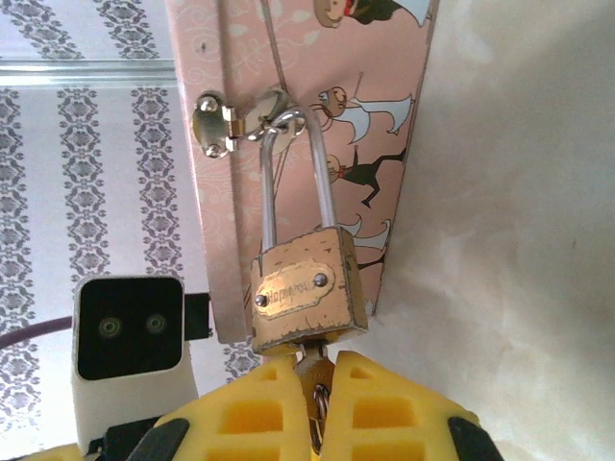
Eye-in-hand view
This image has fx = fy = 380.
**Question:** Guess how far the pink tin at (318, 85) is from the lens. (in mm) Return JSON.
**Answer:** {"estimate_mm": 131}

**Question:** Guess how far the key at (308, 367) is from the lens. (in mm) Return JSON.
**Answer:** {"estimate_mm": 84}

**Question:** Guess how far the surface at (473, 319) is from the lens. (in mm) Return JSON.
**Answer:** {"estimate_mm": 124}

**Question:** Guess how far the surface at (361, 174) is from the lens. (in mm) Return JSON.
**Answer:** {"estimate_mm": 154}

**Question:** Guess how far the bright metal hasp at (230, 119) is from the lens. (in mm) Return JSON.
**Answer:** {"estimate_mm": 124}

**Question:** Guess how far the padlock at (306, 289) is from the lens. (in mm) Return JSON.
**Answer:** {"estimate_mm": 89}

